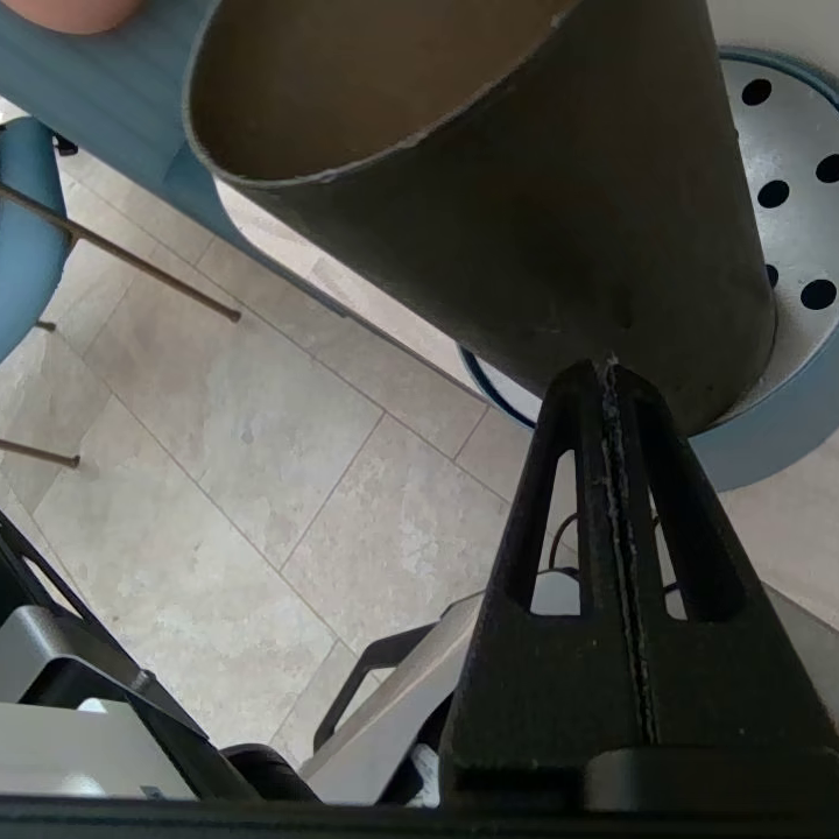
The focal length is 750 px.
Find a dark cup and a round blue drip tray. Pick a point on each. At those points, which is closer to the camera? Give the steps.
Dark cup: at (492, 187), depth ≈ 9.3 cm
Round blue drip tray: at (832, 338), depth ≈ 16.7 cm
Comparison: 9.3 < 16.7
Closer: dark cup
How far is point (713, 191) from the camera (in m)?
0.120
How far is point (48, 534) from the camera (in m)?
1.689
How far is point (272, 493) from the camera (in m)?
1.391
